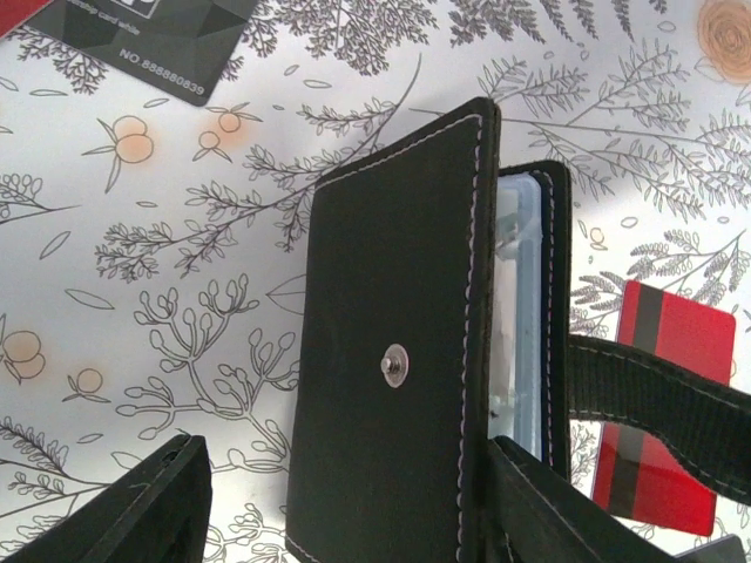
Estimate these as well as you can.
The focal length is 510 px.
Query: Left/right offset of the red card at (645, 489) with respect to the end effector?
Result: 0.109m right
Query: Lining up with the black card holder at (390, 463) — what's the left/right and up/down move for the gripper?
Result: 0.009m right; 0.006m down
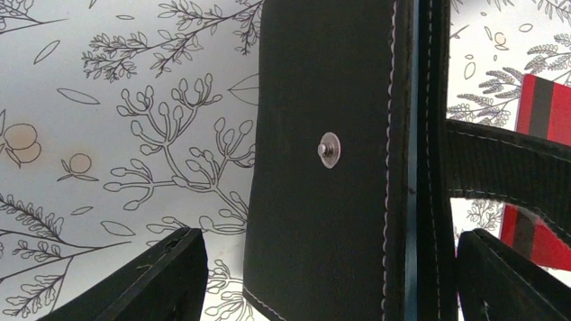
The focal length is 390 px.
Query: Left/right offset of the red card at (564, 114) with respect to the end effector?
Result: 0.112m right
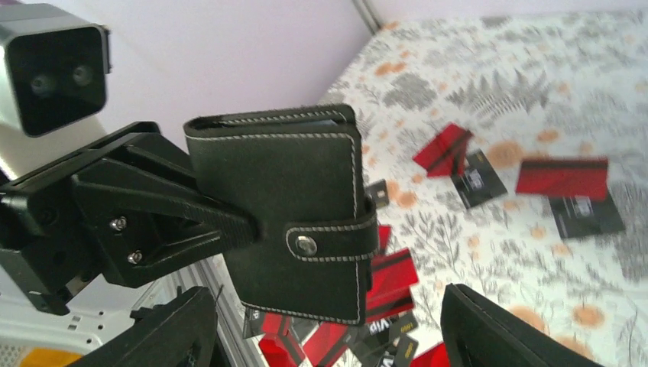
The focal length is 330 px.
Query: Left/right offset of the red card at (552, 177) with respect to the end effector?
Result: 0.261m right
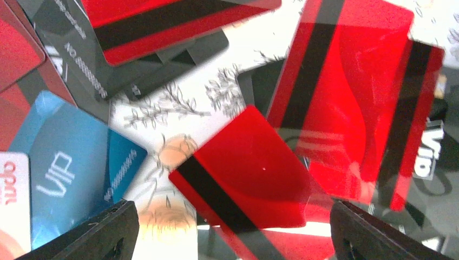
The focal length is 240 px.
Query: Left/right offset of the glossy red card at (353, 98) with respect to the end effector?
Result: 0.058m right
